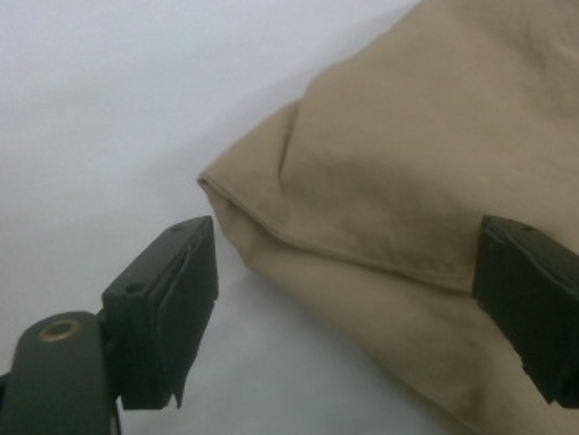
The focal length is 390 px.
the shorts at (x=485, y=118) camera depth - 16.0 cm.
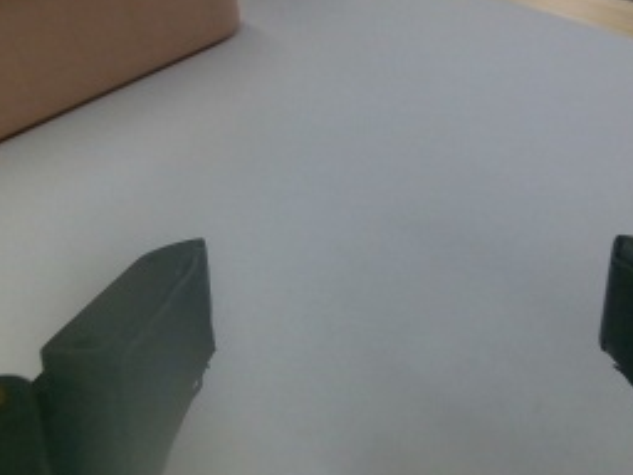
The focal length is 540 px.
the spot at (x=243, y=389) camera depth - 18.9 cm.
